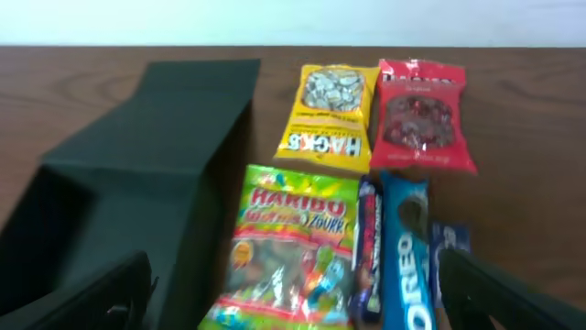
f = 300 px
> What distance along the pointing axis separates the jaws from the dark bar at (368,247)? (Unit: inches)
6.3in
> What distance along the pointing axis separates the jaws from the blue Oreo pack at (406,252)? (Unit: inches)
5.6in
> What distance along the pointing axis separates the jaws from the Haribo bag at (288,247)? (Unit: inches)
6.8in
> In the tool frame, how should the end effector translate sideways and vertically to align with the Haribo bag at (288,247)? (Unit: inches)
0.1in to the left, then 5.4in down
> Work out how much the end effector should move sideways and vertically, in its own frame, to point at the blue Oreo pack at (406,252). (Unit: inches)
4.1in to the right, then 4.6in down
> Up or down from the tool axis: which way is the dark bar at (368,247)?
down
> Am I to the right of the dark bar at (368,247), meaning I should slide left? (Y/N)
N
